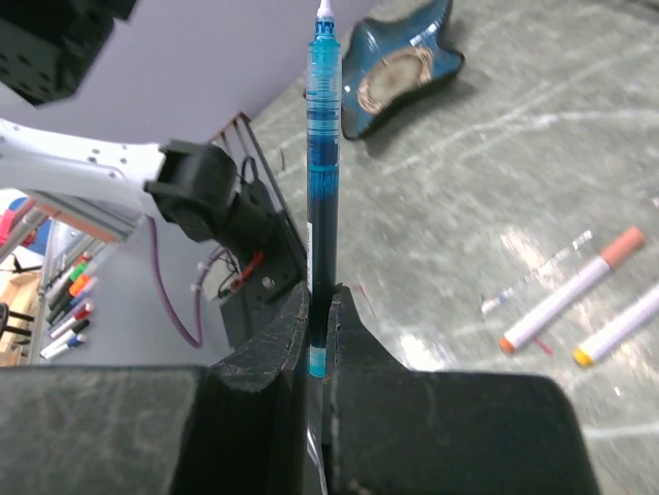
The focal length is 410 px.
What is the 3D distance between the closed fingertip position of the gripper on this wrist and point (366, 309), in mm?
238

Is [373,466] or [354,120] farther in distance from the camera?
[354,120]

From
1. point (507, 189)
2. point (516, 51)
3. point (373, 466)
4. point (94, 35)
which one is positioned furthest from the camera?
point (516, 51)

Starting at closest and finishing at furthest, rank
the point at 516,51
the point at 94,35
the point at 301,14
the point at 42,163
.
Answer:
the point at 94,35, the point at 42,163, the point at 516,51, the point at 301,14

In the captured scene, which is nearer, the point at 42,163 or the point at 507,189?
the point at 507,189

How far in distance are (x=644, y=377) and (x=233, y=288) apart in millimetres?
399

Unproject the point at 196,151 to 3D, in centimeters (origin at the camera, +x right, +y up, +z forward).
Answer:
(-14.2, 9.5, 40.7)

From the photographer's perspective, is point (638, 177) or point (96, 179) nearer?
point (638, 177)

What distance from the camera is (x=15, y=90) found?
27.8 cm

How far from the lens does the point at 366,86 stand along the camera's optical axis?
1.733 ft

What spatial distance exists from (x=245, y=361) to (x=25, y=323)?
2006 millimetres

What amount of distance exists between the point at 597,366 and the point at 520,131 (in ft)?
0.71

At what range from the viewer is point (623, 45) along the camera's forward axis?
1.169 feet

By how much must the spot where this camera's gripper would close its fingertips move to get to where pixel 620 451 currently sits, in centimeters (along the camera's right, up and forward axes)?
(17.2, -10.2, 8.7)

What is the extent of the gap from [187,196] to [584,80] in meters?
0.38

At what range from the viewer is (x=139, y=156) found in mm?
403

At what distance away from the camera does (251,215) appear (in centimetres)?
46.3

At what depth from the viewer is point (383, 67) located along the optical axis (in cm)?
52.5

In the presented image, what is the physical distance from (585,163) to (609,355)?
15.6 centimetres

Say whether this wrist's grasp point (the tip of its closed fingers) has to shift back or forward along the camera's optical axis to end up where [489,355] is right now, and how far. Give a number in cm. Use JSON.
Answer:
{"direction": "forward", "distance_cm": 15.2}

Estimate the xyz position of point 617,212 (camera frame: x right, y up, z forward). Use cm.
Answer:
(20.7, 2.4, 29.6)

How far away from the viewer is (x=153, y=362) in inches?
20.52

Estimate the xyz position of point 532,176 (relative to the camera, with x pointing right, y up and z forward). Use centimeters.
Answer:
(16.9, 5.9, 34.7)

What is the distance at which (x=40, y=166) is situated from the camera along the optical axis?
1.286ft

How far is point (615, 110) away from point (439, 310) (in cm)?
22.2

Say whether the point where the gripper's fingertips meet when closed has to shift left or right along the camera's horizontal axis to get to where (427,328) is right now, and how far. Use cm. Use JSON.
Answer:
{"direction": "right", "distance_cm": 8.1}

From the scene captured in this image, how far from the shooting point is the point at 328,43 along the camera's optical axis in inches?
4.17
